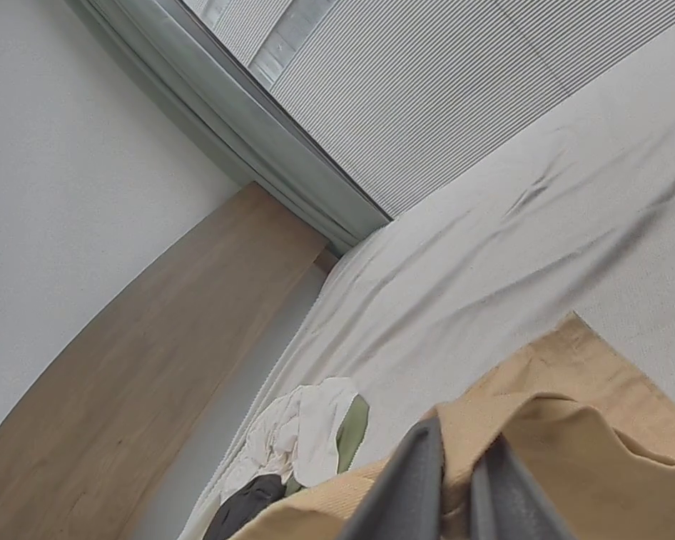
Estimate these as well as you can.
I want to know how far pixel (572, 78) is from the camera.
80.8 centimeters.
Let me know the depth of pixel (330, 60).
116.5 centimeters.
Relative to pixel (658, 180), how far back does pixel (375, 76) sit?
81.5 centimeters.
